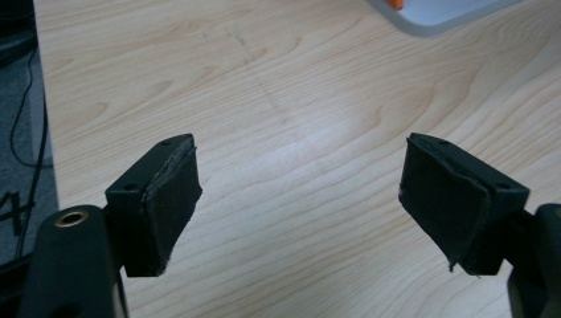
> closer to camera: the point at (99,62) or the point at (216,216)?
The point at (216,216).
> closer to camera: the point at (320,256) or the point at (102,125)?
The point at (320,256).
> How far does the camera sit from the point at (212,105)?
~215 mm.
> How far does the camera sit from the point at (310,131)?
~204 mm.
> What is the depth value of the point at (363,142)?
~199 mm.
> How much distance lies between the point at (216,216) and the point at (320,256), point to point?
~65 mm.
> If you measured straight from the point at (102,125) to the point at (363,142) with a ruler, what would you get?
~186 mm.
